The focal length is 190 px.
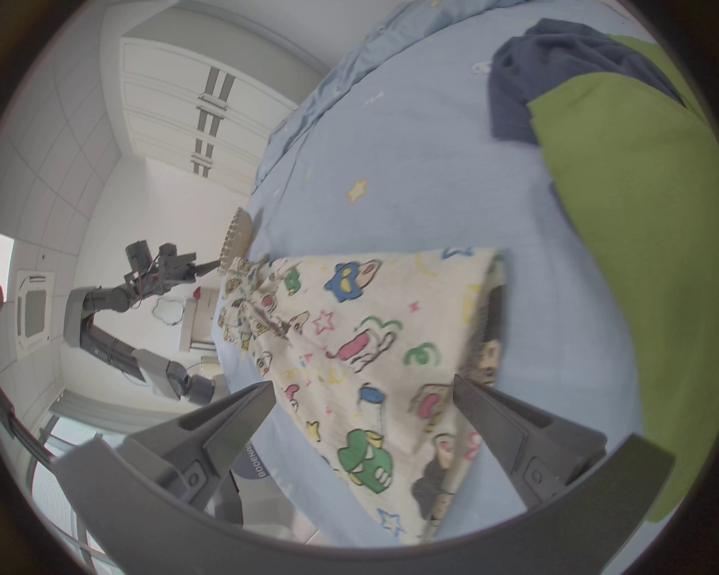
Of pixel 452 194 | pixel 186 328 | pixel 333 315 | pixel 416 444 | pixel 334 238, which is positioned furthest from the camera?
pixel 186 328

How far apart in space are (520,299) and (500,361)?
3.5 centimetres

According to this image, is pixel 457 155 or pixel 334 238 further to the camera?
pixel 334 238

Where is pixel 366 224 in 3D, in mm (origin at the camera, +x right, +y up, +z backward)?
(7, 66, -197)

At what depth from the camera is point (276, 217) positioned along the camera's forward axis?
0.46m

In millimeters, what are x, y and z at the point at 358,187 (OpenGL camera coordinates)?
(0, 125, -225)

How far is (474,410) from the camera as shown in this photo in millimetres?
66

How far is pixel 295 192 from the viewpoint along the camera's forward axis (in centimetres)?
40.0

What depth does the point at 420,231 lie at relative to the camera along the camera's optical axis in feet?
0.48

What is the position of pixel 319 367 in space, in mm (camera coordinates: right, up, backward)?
(-32, -65, -150)

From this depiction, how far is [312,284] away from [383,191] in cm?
12.3

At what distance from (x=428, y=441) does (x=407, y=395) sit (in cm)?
3.0

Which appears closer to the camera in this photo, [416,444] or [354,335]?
[416,444]

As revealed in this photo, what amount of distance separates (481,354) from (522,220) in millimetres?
84

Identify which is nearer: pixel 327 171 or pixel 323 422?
pixel 323 422

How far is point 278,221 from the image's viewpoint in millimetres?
429

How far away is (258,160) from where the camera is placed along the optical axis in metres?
1.45

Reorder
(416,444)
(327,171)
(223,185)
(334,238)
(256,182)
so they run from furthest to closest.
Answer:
(223,185) → (256,182) → (327,171) → (334,238) → (416,444)

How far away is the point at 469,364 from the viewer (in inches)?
3.73

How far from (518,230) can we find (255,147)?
192.6cm

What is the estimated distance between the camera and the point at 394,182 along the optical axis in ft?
0.59

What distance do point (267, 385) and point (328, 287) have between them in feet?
0.35

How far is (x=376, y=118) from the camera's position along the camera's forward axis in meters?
0.24
